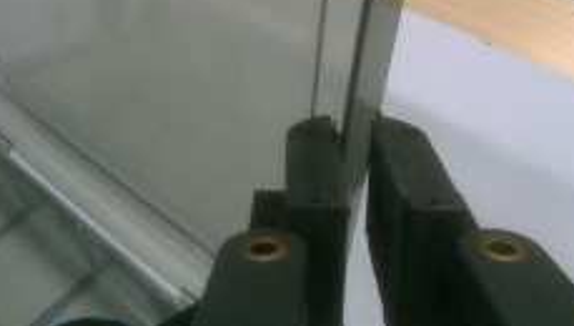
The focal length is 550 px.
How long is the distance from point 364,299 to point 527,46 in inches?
7.89

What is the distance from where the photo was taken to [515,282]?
6.3 centimetres

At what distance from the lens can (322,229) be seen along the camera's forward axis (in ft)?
0.26

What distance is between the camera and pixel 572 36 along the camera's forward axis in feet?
1.06

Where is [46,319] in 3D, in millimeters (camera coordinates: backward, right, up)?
(-213, -91, -59)

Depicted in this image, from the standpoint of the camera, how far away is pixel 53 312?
8.45 inches

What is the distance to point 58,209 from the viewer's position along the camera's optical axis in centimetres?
23.8

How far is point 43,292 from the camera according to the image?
22.0cm

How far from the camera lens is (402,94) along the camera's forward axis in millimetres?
275

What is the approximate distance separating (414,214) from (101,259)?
177 millimetres

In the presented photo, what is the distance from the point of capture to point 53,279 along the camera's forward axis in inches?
8.76

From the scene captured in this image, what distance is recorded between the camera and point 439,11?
0.34 m

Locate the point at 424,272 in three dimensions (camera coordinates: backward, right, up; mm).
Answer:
(-77, 19, -15)

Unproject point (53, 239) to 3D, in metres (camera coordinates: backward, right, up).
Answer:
(-0.233, -0.098, -0.032)
